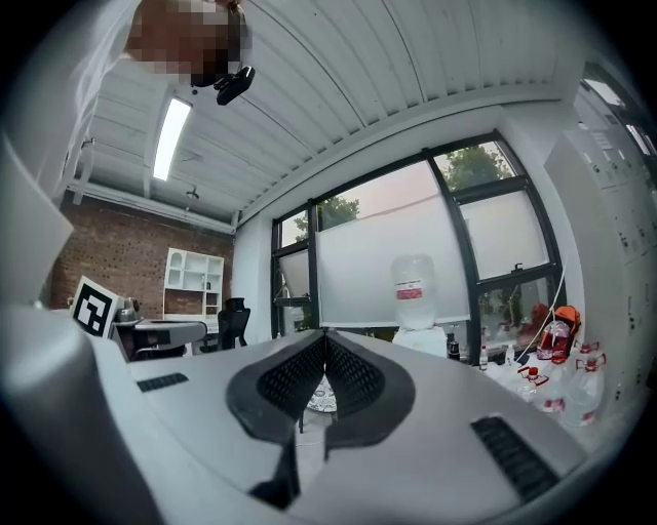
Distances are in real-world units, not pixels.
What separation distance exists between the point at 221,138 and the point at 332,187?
1.584 metres

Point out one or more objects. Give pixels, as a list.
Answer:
- brick wall [113,256]

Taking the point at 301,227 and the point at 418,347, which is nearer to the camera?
the point at 418,347

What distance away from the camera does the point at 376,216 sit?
5.722 ft

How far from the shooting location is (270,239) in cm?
273.8

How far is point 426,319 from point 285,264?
2.249 m

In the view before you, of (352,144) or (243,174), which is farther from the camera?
(243,174)

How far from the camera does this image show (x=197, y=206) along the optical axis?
250.0 centimetres

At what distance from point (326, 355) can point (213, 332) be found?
274.5 centimetres

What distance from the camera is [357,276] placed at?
176.7 cm

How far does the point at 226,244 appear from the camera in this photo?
119.35 inches

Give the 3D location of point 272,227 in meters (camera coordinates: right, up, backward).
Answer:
(-1.078, 0.570, -2.828)

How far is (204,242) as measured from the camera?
103.96 inches

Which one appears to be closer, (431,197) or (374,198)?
(431,197)

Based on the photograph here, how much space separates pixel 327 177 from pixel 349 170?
302 millimetres

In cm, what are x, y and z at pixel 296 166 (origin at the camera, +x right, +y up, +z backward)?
(-47.4, 129.8, -201.9)

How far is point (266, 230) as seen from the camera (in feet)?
8.882

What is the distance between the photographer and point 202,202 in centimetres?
242.1
